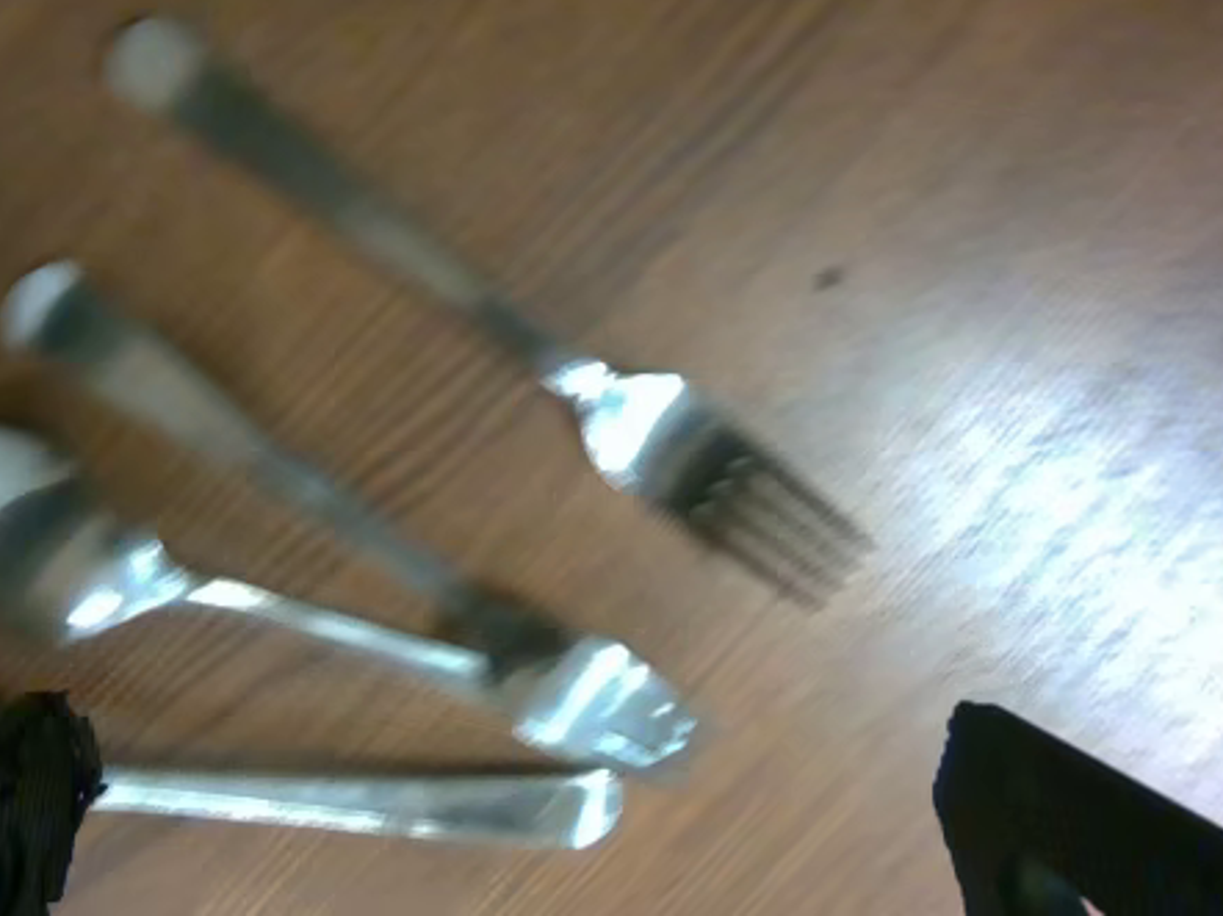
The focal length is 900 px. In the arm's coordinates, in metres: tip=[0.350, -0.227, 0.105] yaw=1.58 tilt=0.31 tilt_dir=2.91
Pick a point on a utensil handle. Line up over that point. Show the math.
Utensil handle: pixel (452, 665)
Where the gripper would land: (469, 501)
Error right in the picture ≈ -0.004 m
Error up in the picture ≈ -0.040 m
Picture right, in the arm's axes = (cos(yaw), sin(yaw)) = (cos(1.58), sin(1.58)) = (-0.009, 1.000)
Picture up, in the arm's axes = (-sin(yaw), cos(yaw)) = (-1.000, -0.009)
Move = error right * picture right + error up * picture up = -0.004 * (-0.009, 1.000) + (-0.040) * (-1.000, -0.009) = (0.040, -0.004) m
Goal = tip + move = (0.350, -0.227) + (0.040, -0.004) = (0.390, -0.231) m
Length of the move = sqrt(0.040^2 + (-0.004)^2) = 0.040 m
Already lined up (within 0.02 m)? 0.040 >= 0.02, so no
